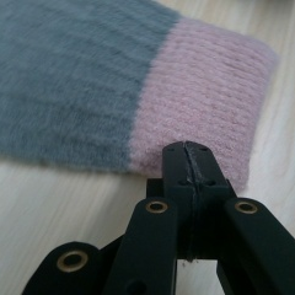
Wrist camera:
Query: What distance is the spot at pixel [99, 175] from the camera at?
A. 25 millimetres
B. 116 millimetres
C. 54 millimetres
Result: B.
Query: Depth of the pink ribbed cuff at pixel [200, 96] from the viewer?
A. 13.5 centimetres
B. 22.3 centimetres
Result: A.
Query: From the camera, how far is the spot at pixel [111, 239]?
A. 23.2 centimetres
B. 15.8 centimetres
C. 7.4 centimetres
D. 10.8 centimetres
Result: D.
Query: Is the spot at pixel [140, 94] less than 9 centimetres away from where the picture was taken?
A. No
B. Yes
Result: A.
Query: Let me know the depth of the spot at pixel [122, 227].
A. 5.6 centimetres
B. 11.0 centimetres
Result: B.
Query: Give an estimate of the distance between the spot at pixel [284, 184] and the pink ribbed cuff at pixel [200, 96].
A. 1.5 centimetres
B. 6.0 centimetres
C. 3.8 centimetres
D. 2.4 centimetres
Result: B.
